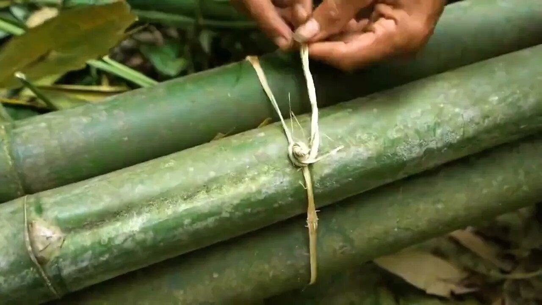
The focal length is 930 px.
Where along the depth axis is the green leaf @ (166, 57), counting from the camera? roughly 1.034 m
Estimate the camera's range to the dry leaf @ (425, 272). roughly 1.073 m
Let me know whether the bamboo node @ (41, 245) is farther from the camera than 2 m. no
How much deeper does the surface at (60, 35) sit in the image than the surface at (132, 189)? roughly 0.123 m
how far away is the tan colored cord @ (300, 148) from the green leaf @ (166, 57) roughly 0.269 m
What's the range from the camera to the tan colored cord? roughly 0.829 m
Let me know the depth of the surface at (155, 181). roughly 0.815 m
